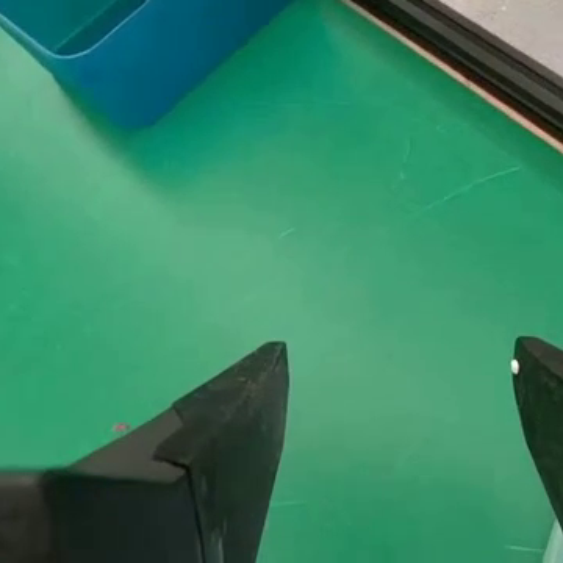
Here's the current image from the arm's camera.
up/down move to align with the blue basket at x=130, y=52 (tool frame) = up by 7.4 cm
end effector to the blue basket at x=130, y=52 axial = 20.3 cm
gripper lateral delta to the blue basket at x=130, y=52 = left by 12.6 cm
